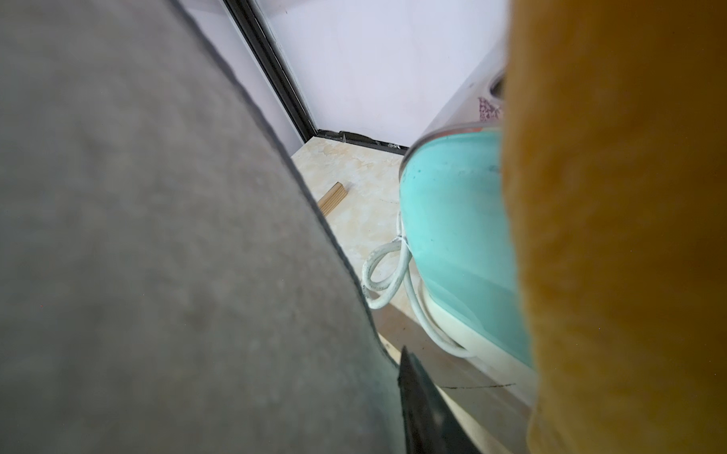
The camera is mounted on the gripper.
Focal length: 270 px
<question>Does the camera see the surface at x=428, y=171 at a greater distance than the surface at x=496, y=383?
a. No
b. Yes</question>
<answer>a</answer>
<question>Does the camera see the surface at x=444, y=96 at a greater distance than the surface at x=417, y=160?
a. No
b. Yes</question>
<answer>b</answer>
<question>Does the camera see the surface at x=335, y=131 at a greater distance than the surface at x=497, y=296?
a. No
b. Yes</question>
<answer>b</answer>
<question>Along the viewing direction, how far away is the surface at x=339, y=125?
a. 981 millimeters
b. 218 millimeters
c. 595 millimeters
d. 360 millimeters</question>
<answer>c</answer>
<question>Tell me how far it is between the surface at x=339, y=125 and the surface at x=496, y=383.
a. 328 millimeters
b. 523 millimeters</question>
<answer>b</answer>
